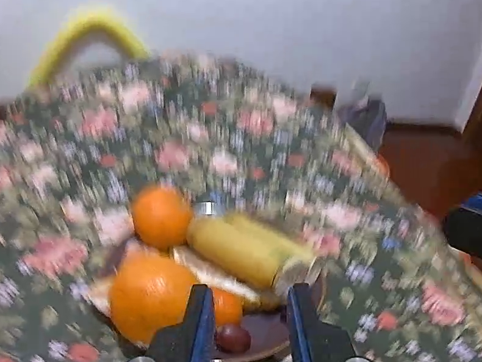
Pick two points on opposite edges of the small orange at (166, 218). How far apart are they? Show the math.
Real size ~ 5.6 cm
Endpoints: (131, 208), (188, 225)
Size in the image = sqrt((188 - 131)**2 + (225 - 208)**2) = 59 px
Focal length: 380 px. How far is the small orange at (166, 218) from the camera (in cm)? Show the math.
Depth = focal length * real size / size in the image = 380 * 5.6 / 59 = 36.1 cm
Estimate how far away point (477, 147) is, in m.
2.021
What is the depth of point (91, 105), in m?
0.545
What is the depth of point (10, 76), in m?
1.188
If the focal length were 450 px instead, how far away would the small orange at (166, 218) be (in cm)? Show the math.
Depth = focal length * real size / size in the image = 450 * 5.6 / 59 = 42.7 cm
